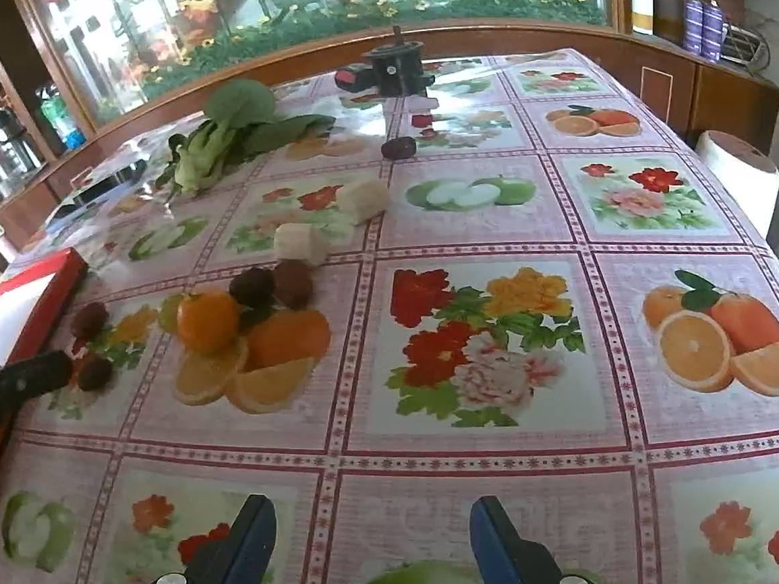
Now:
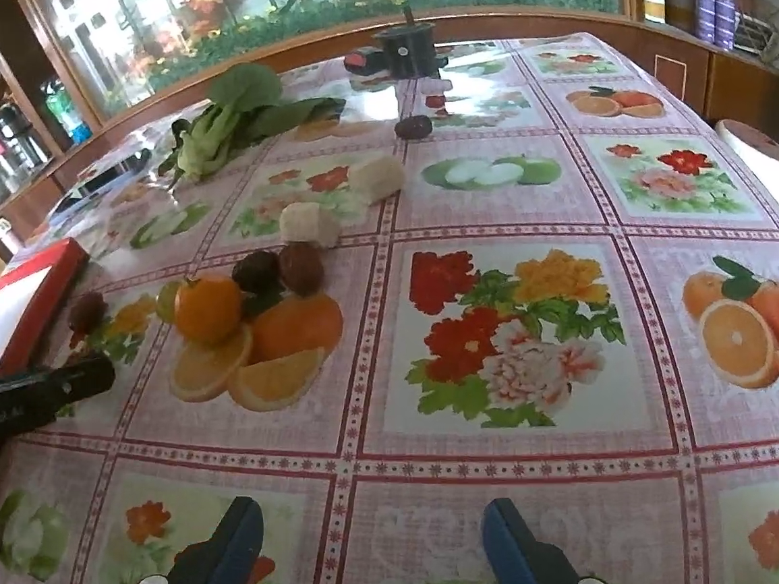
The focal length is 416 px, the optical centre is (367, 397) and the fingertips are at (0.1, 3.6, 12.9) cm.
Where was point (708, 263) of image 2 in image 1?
[670, 277]
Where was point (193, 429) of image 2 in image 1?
[194, 430]
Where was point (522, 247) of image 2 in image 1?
[495, 265]
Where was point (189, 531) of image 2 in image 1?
[191, 521]
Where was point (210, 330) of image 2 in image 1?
[210, 340]
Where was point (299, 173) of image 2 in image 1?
[291, 191]
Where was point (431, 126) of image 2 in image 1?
[416, 147]
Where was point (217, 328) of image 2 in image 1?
[216, 339]
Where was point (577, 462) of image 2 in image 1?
[537, 458]
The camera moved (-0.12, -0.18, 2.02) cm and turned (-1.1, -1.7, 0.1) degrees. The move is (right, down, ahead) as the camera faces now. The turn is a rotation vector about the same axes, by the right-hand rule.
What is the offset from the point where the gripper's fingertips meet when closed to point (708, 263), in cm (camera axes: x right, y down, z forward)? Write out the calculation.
Match in image 1: (670, 277)
Lens distortion: too large to triangulate
Depth by eye ~ 14.3 cm
Right of the camera ~ 16.5 cm
Down from the camera ~ -6.5 cm
Offset = (right, down, depth) - fingertips = (16.5, -6.5, 14.3) - (0.1, 3.6, 12.9) = (16.4, -10.1, 1.4) cm
Would the fingertips close on that exact spot? no
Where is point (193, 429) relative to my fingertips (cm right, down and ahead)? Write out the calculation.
Match in image 1: (194, 430)
Lens distortion: small
Without the rotation = (194, 430) rotated by (1.1, 1.7, -0.1) degrees = (209, 422)
Parallax in x = 209 - 193 = 16 px
Pixels from centre = 209 - 367 = -158 px
Depth = (focal length * move right - pixels from centre * move ahead) / parallax = (416 * (-0.12) - (-158) * 2.02) / 16 = (-49.92 - (-319.16)) / 16 = 269.24 / 16 = 16.8 cm
Right of the camera ~ -7.5 cm
Down from the camera ~ 1.4 cm
Offset = (right, down, depth) - fingertips = (-7.5, 1.4, 16.8) - (0.1, 3.6, 12.9) = (-7.6, -2.2, 3.9) cm
Would the fingertips close on that exact spot? no
